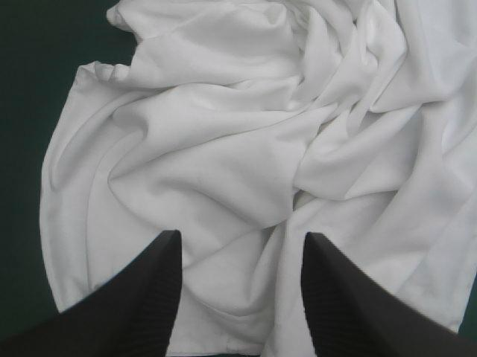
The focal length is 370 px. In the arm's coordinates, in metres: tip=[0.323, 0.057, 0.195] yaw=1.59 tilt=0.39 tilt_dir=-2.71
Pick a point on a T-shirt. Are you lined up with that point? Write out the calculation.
T-shirt: pixel (246, 142)
Spot straight below the gripper: (267, 210)
Offset right in the image ≈ -0.014 m
Offset up in the image ≈ 0.043 m
Image right, in the arm's axes = (cos(yaw), sin(yaw)) = (cos(1.59), sin(1.59)) = (-0.019, 1.000)
Image up, in the arm's axes = (-sin(yaw), cos(yaw)) = (-1.000, -0.019)
Move = offset right × image right + offset up × image up = -0.014 × (-0.019, 1.000) + 0.043 × (-1.000, -0.019) = (-0.043, -0.015) m
Goal = tip + move = (0.323, 0.057) + (-0.043, -0.015) = (0.280, 0.042) m
Length of the move = √((-0.043)² + (-0.015)²) = 0.046 m
Lined up (within 0.02 m)? 0.046 ≥ 0.02, so no
